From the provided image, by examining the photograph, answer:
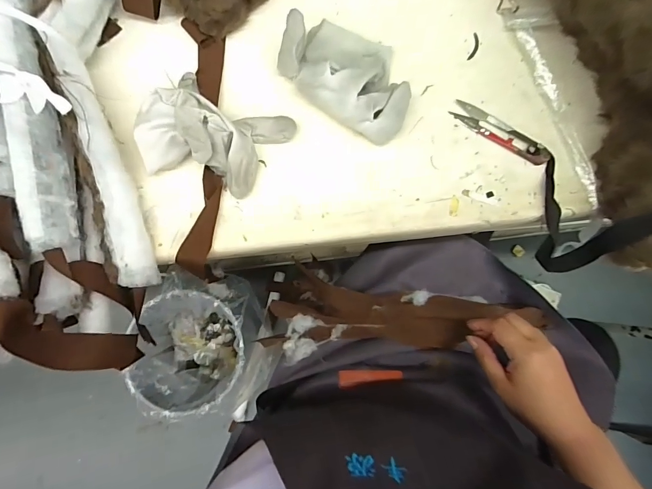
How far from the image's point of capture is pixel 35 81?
280 mm

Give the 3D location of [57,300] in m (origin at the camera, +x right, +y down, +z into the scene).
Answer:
(-0.221, 0.046, 0.305)

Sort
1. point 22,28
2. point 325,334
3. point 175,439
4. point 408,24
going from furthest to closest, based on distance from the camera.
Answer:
1. point 175,439
2. point 325,334
3. point 408,24
4. point 22,28

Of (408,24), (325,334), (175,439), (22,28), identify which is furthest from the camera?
(175,439)

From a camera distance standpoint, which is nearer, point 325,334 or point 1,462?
point 325,334

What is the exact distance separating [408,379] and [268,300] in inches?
28.65

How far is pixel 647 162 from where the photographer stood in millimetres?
306

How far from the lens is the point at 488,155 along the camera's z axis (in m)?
0.35

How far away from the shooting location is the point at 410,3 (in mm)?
379

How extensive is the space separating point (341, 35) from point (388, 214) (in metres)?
0.18

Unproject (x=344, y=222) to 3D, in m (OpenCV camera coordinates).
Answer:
(0.017, -0.021, 0.350)

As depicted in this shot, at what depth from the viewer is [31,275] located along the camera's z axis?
0.30 metres

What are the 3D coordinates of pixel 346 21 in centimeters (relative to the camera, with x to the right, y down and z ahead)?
(2.1, -23.0, 38.0)

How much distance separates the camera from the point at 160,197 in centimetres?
36.1

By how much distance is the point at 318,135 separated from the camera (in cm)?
36.4

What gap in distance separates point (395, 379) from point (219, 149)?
29.3 centimetres

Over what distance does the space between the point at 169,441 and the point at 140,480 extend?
0.462 feet

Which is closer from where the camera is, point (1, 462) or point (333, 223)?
point (333, 223)

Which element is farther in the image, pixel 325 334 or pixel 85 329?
pixel 325 334

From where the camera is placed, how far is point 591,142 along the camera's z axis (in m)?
0.35

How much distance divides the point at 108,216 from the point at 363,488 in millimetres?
290

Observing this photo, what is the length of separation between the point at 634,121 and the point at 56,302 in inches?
19.73

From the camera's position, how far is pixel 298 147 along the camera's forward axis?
14.33 inches
